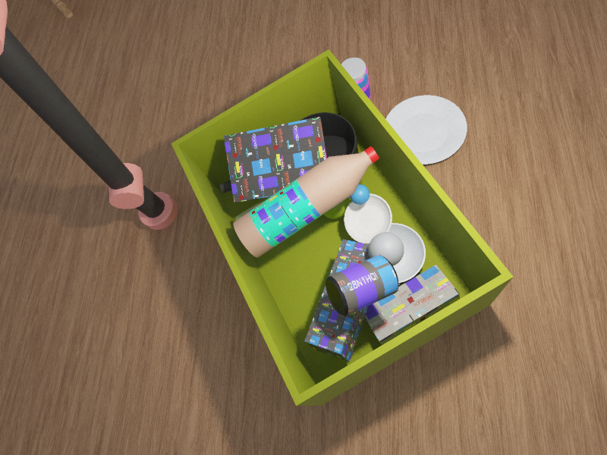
point <325, 243> distance from viewpoint	39.8 inches.
the ball located at <360, 195> z-depth	35.3 inches.
the plate located at <429, 127> distance from lens	41.8 inches.
the bowl located at <368, 218> vs point <494, 445> nearer camera	Point <494, 445>.
point <361, 123> vs point <289, 228> closest	Point <289, 228>.
extra depth of point <169, 163> over point <301, 67>	10.5 inches.
